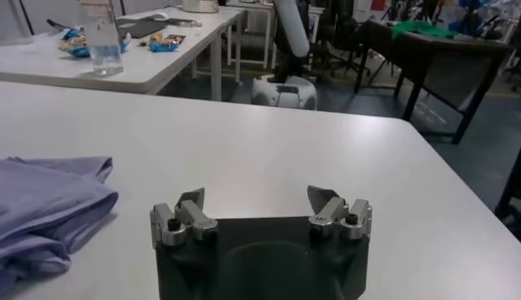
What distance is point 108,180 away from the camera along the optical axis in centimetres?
35.8

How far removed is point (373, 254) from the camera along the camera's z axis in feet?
0.96

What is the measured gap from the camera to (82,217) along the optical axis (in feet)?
0.89

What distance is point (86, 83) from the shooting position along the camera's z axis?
62.0 cm

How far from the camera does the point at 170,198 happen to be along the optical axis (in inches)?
13.44

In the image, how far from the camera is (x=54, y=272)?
9.58 inches

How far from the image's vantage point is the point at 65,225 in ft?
0.85

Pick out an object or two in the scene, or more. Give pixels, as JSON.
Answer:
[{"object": "shirt", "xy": [48, 204]}]
